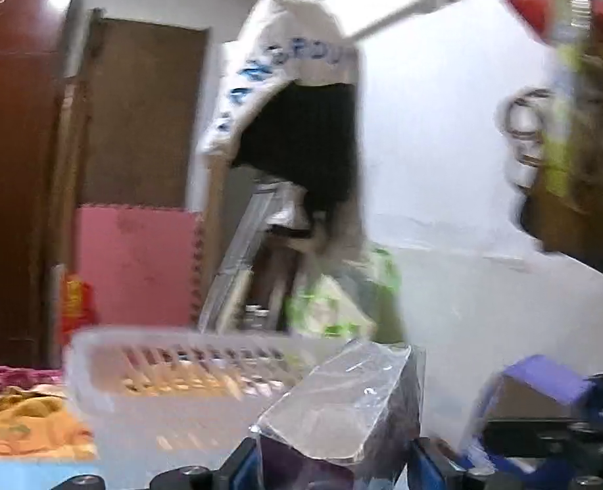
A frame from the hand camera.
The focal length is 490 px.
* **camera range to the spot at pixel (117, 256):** 2.68 meters.
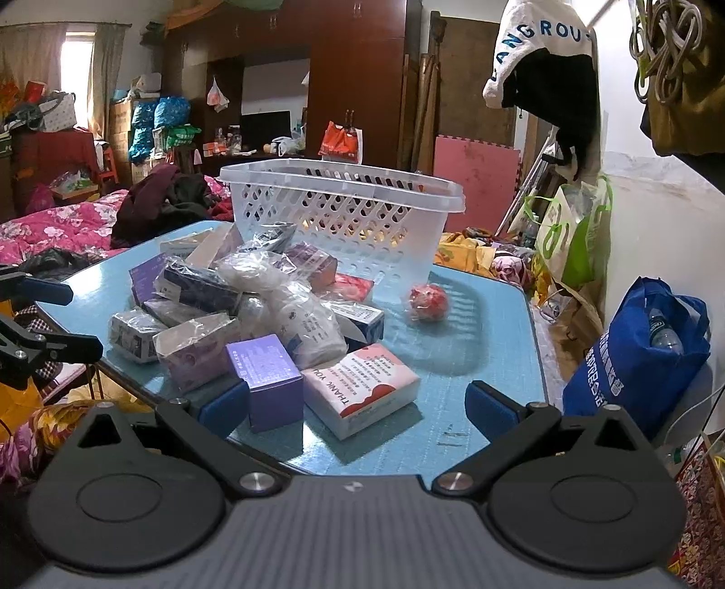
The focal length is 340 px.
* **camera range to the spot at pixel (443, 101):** 2.44 meters.
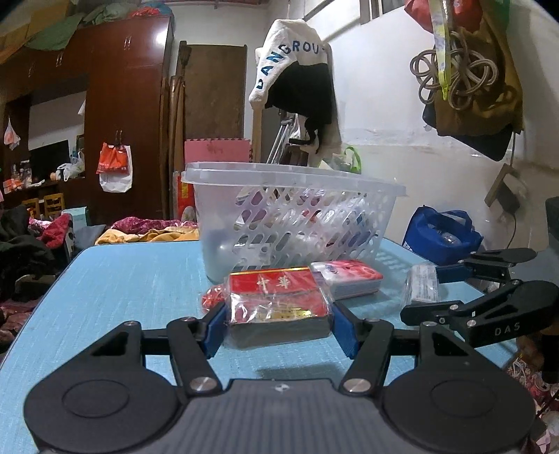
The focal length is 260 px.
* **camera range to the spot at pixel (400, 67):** 0.79 meters.
